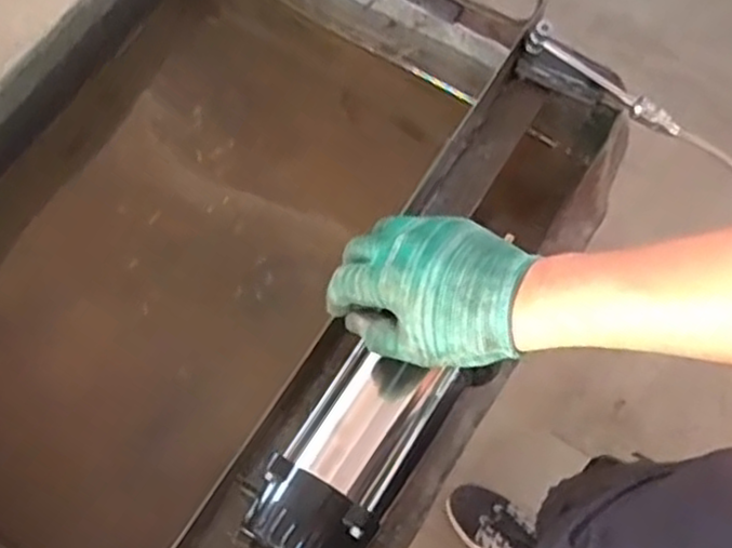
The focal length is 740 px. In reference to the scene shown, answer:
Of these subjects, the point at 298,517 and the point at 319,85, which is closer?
the point at 298,517

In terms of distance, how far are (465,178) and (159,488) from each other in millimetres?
578

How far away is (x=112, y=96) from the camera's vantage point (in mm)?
882

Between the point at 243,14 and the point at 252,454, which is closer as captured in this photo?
the point at 252,454

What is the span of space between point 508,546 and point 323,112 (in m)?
0.80

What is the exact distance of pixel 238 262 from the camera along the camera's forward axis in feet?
2.99

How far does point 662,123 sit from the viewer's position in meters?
0.78

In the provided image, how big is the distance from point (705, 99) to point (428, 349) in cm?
177.9

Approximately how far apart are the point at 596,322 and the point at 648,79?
1697 millimetres

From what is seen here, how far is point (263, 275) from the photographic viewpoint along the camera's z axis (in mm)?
902

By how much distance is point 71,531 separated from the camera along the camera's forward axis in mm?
886

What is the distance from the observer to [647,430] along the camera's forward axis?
1444 millimetres

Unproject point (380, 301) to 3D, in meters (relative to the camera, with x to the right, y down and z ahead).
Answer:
(0.008, 0.020, 0.490)

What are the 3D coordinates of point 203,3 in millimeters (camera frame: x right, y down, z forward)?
(-215, -346, 1012)

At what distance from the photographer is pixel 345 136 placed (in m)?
1.04

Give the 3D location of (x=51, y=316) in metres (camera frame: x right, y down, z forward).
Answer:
(-0.398, 0.055, 0.909)

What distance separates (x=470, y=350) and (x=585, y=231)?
1.036 feet

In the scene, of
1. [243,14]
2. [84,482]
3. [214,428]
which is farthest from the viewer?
[243,14]

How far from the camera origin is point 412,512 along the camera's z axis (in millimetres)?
609

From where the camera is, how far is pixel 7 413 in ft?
2.86

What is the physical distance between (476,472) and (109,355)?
0.79m

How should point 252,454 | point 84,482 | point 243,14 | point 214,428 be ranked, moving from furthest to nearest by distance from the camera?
1. point 243,14
2. point 84,482
3. point 214,428
4. point 252,454

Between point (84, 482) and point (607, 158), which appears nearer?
point (607, 158)
